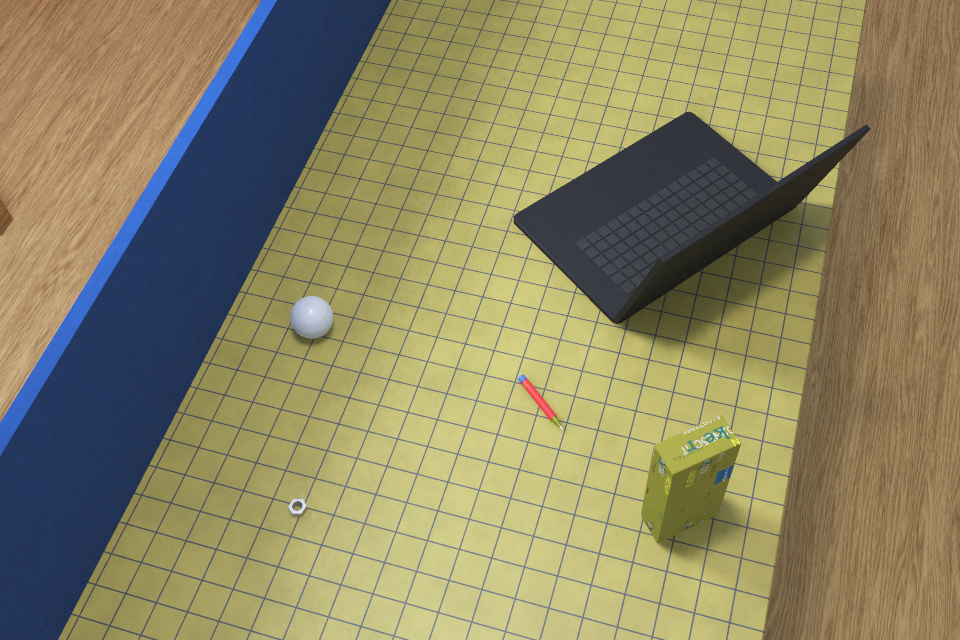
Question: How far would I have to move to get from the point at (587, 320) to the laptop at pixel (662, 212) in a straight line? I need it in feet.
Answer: About 0.7 feet

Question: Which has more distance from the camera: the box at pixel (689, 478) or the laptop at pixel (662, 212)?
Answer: The laptop

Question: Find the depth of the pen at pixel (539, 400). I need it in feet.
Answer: About 4.6 feet

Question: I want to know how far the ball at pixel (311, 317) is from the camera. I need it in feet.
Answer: About 4.8 feet

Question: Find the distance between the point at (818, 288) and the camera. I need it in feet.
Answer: About 4.9 feet

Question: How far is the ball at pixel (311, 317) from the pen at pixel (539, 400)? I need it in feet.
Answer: About 1.0 feet

